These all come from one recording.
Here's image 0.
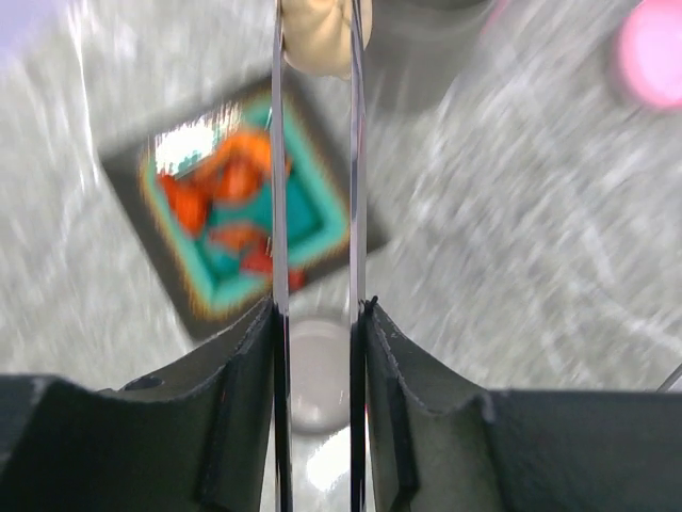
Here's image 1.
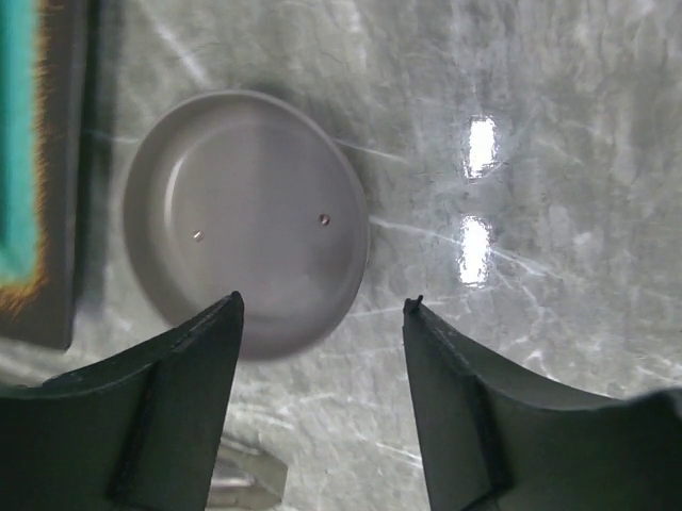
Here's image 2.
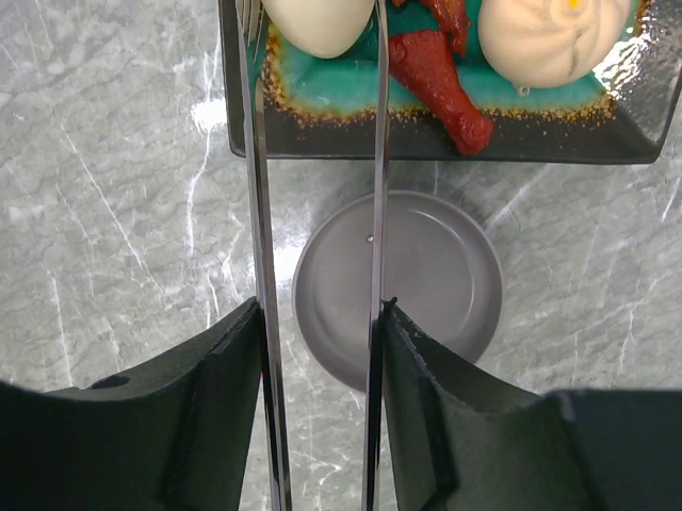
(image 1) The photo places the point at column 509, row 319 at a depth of 21.1cm.
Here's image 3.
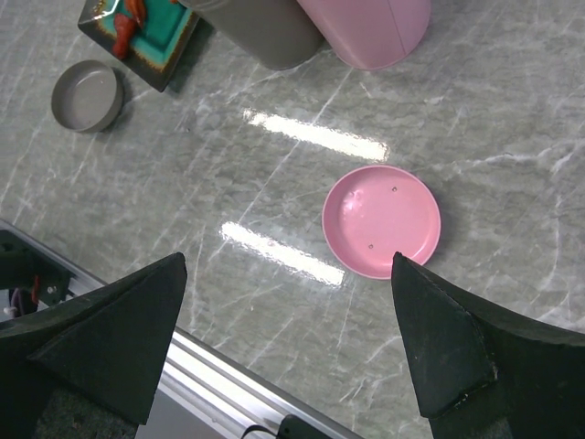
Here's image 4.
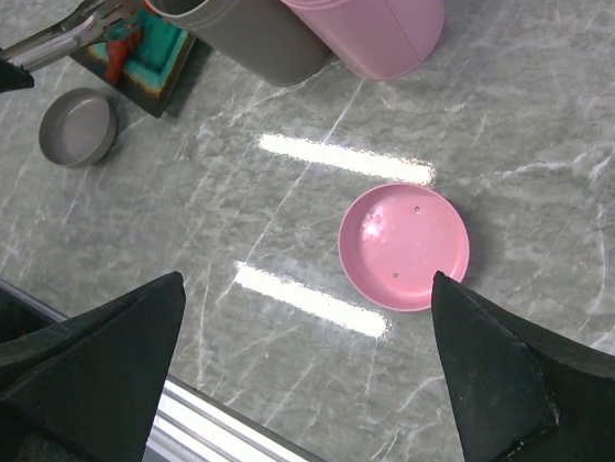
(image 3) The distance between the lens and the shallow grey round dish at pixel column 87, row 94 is 54.2cm.
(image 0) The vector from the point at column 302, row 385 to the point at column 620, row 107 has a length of 42.3cm.
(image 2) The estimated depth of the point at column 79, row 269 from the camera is 25.8cm.
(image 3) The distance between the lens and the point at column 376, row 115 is 37.4cm.
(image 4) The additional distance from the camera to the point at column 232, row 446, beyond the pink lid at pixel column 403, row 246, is 8.8cm.
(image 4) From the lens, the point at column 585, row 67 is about 33.2cm away.
